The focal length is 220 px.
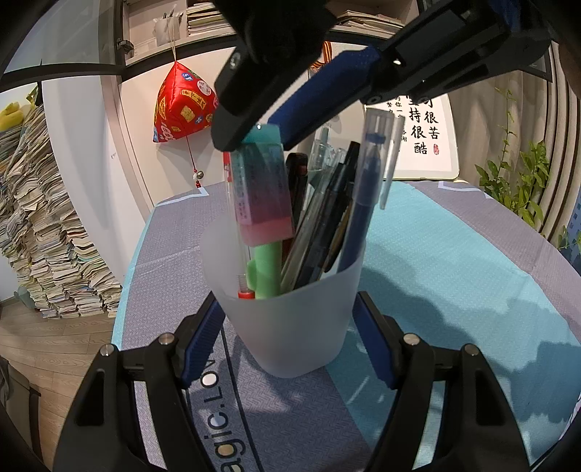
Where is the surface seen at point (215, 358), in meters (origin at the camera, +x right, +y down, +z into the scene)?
(-0.057, 0.090, 0.140)

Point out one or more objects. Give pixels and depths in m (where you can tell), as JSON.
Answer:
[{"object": "framed calligraphy board", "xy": [418, 137], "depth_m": 0.320}, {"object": "frosted pen cup", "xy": [290, 319], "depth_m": 0.081}, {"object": "teal-to-pink eraser", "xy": [263, 185], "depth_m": 0.079}, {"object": "plant", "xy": [522, 181]}, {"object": "blue pen", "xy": [362, 188], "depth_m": 0.072}, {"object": "hanging red ornament", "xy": [181, 105], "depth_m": 0.336}]

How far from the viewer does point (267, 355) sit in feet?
0.34

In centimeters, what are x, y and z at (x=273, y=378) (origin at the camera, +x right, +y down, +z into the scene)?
(-1.3, 9.4, 12.7)

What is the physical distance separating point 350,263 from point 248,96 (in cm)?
7.0

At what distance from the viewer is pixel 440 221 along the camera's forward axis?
0.799ft

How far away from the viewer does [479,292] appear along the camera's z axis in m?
0.15

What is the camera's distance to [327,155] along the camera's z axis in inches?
3.84

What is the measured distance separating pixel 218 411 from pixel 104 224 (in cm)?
65.5

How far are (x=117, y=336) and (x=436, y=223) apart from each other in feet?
1.25

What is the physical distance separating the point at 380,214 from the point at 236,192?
232mm

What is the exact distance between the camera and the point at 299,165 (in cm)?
9.7

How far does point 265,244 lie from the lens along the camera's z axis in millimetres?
86

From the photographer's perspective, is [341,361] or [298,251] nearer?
[298,251]

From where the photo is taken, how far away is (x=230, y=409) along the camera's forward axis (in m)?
0.11

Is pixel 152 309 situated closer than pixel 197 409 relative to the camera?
No

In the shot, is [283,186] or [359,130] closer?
[283,186]

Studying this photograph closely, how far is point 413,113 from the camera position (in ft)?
1.02
